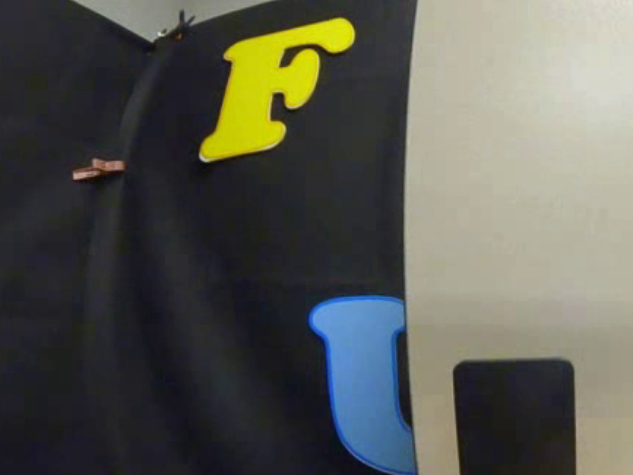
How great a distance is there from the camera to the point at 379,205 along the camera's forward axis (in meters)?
0.662

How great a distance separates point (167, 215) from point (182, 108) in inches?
9.37

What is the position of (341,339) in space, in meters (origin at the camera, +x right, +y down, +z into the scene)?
(0.031, 0.157, 0.643)

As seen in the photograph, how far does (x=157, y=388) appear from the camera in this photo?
0.772 m

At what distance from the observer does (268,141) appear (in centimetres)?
76.7

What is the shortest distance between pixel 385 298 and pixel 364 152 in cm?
24.2

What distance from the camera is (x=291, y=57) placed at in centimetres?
79.2

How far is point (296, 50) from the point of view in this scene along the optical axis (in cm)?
79.2

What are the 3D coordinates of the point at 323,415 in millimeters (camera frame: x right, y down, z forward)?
(-3, 281, 641)

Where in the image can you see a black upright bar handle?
(513,474)

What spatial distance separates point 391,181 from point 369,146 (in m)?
0.074

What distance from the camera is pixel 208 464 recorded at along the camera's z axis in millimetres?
705

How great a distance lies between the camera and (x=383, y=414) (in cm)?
59.2

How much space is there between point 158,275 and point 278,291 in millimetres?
244

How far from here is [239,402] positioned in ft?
2.288
